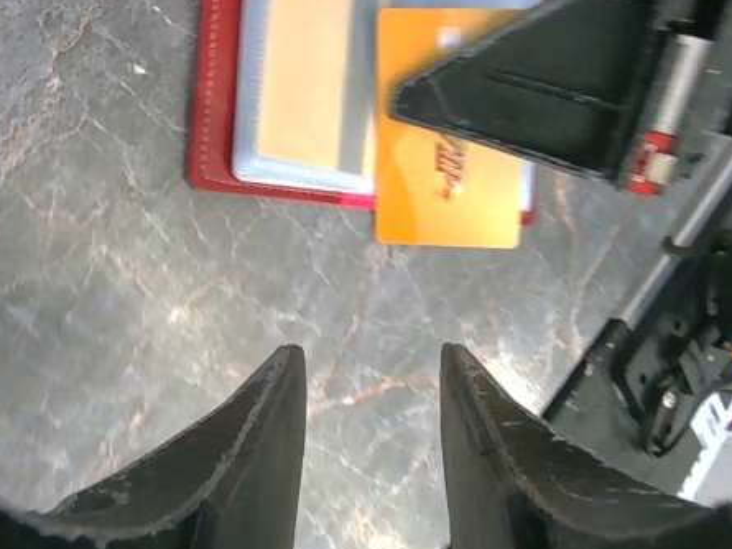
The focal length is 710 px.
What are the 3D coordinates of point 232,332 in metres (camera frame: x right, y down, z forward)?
(-0.045, 0.020, 0.242)

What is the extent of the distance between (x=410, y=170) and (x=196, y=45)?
0.282 feet

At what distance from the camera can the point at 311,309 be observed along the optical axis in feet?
0.851

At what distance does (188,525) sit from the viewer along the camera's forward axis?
0.209ft

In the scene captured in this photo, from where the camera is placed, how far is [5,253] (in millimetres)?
201

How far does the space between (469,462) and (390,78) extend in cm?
18.0

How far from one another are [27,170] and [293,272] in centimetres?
9.2

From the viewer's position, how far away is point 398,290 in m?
0.282

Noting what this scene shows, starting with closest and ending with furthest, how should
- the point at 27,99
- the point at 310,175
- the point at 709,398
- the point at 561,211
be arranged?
the point at 27,99
the point at 310,175
the point at 561,211
the point at 709,398

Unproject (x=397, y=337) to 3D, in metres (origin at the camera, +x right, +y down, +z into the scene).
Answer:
(0.012, 0.025, 0.282)

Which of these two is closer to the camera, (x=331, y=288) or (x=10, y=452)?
(x=10, y=452)

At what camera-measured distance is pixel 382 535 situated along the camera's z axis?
0.283 meters

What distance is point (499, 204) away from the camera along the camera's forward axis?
0.271 meters

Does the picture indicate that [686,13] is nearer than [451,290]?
Yes

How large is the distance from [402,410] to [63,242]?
5.63 inches

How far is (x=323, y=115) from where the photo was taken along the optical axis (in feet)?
0.805

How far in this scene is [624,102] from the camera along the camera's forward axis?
0.739 feet

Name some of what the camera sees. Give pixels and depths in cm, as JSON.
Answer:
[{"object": "orange credit card", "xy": [444, 175], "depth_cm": 26.4}]
